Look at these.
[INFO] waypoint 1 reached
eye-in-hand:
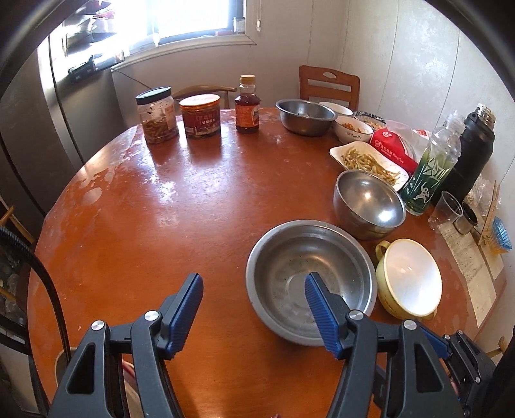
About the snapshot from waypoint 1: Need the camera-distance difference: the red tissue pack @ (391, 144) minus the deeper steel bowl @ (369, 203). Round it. About 0.08 m.
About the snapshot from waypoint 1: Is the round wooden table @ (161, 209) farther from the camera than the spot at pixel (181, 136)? No.
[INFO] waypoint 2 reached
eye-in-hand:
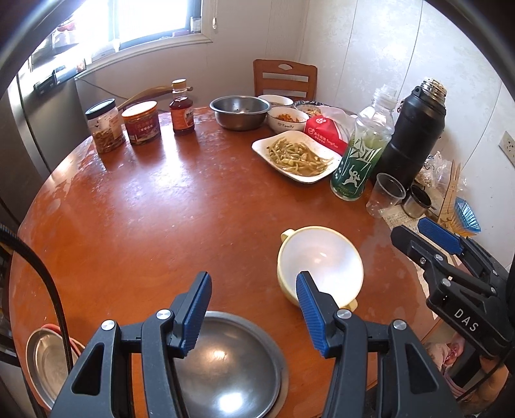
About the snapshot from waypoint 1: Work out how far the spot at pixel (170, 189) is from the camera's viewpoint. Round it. Close to 0.33 m.
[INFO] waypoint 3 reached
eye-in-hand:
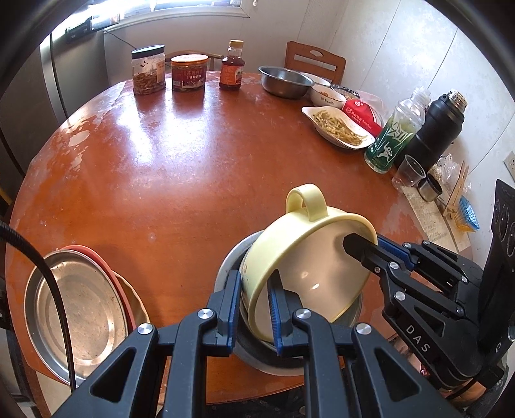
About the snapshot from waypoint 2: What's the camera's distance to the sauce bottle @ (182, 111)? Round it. About 0.41 m from the camera.
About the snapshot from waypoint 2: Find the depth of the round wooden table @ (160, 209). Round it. 0.31 m from the camera.
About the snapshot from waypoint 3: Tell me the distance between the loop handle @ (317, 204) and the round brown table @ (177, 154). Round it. Approximately 0.26 m.
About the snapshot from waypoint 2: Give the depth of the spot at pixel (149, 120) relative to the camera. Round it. Approximately 0.40 m.
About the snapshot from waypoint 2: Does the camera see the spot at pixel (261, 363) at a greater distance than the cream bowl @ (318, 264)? No.
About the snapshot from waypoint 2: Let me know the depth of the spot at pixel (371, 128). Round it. 0.24 m, roughly.
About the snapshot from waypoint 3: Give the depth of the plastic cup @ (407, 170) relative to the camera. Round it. 0.32 m, roughly.
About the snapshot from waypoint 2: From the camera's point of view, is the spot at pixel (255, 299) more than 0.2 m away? Yes.
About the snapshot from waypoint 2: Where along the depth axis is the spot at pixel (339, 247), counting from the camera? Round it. Looks like 0.26 m.
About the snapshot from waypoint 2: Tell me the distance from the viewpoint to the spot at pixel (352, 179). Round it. The spot at pixel (352, 179) sits about 0.32 m away.
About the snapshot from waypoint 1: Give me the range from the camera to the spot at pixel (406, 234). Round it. The camera is 0.28 m from the spot at pixel (406, 234).
